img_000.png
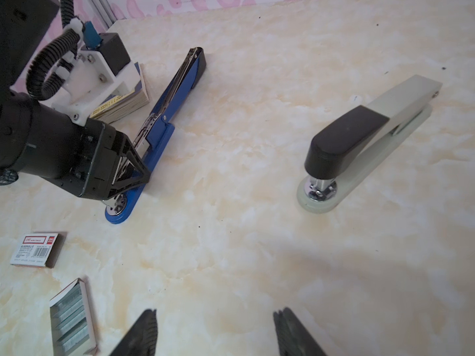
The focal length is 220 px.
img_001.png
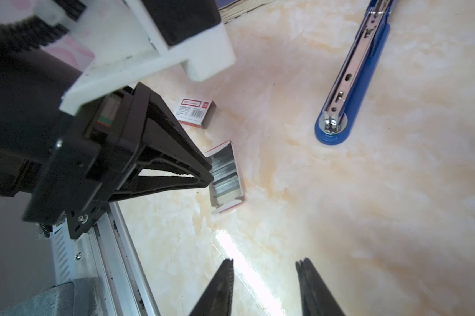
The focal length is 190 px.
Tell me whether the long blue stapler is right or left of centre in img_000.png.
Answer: Left.
